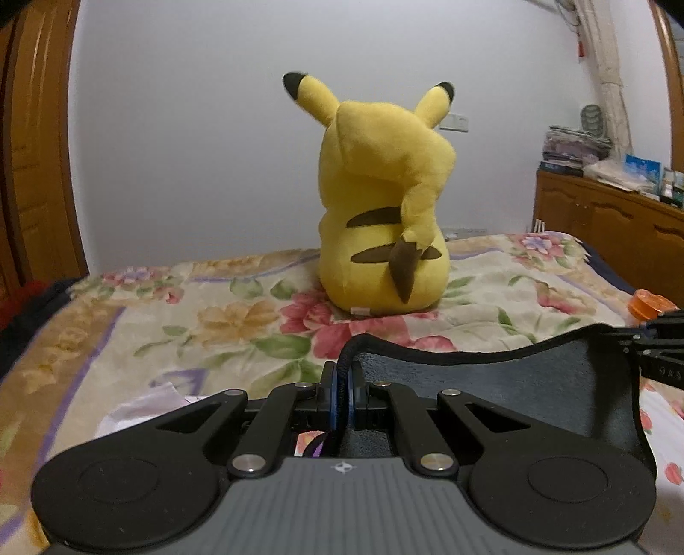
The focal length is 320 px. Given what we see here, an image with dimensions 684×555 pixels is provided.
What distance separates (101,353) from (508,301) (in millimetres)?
728

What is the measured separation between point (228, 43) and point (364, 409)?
1600mm

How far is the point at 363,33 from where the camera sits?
1.119m

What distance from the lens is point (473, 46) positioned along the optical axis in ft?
3.912

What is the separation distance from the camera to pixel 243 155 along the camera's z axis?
1.289 meters

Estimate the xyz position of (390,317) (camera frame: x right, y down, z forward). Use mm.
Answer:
(71, 35, 500)

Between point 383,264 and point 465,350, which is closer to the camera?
point 465,350

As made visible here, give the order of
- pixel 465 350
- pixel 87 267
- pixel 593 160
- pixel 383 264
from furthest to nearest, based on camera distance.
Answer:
pixel 87 267
pixel 593 160
pixel 383 264
pixel 465 350

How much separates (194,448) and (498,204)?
1882mm

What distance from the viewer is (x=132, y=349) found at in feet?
1.352

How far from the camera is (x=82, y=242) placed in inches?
49.77

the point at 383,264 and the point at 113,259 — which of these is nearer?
the point at 383,264

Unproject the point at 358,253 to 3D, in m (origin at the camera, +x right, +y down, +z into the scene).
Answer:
(0.020, -0.066, 0.495)

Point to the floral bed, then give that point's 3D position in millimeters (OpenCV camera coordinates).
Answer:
[214, 316], at (-235, 38, 535)

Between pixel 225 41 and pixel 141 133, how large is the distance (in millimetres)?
583

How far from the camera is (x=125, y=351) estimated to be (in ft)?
1.326

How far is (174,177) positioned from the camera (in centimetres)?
126.0

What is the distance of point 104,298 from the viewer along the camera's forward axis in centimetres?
51.8
